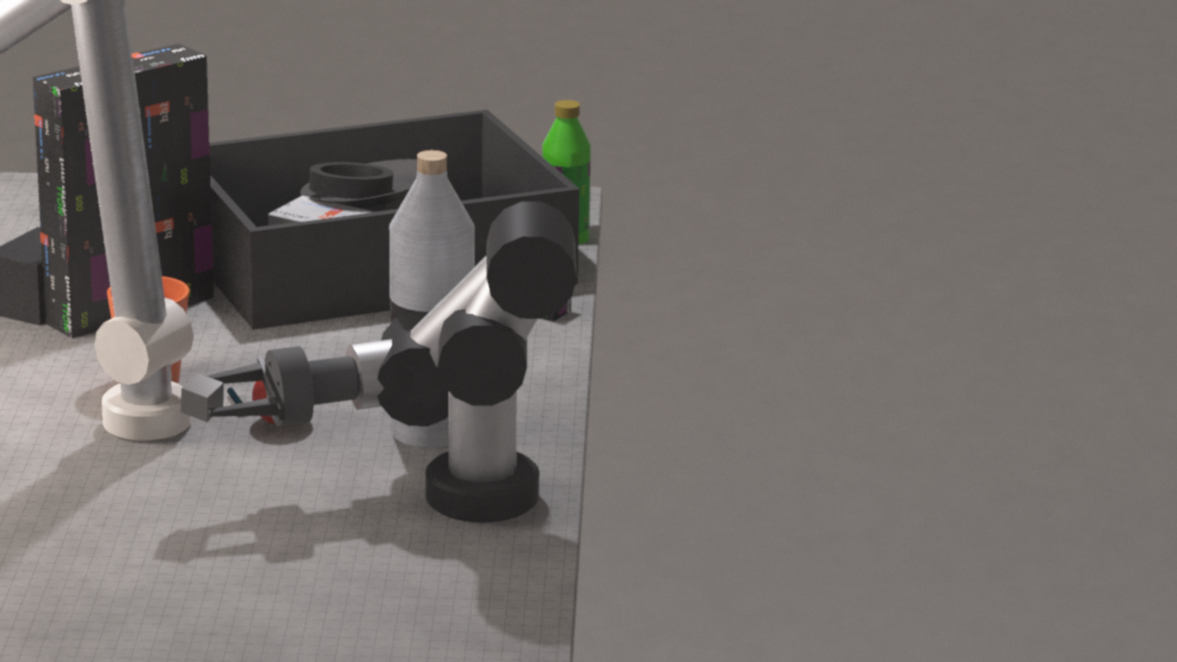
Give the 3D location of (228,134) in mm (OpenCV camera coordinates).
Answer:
(-770, -420, 7237)

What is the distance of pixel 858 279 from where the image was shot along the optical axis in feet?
21.433

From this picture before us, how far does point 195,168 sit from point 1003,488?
2.196 m

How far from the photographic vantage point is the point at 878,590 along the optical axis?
5322 mm

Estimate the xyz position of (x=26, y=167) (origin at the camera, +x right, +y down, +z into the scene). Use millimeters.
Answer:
(-1169, -339, 7028)

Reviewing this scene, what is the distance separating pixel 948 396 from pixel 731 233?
2.830 ft

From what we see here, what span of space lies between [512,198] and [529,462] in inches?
21.59

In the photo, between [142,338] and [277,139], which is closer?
[142,338]

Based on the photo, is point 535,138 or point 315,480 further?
point 535,138

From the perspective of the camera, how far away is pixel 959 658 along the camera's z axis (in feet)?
16.795

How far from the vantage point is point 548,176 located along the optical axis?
400.3 cm

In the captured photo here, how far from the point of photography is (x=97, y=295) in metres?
3.819

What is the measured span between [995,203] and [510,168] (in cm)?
295.7

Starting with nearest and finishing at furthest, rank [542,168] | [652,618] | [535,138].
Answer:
[542,168] < [652,618] < [535,138]

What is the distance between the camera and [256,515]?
3406mm

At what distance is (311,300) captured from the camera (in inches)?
152.03

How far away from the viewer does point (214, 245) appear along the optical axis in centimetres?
395.0
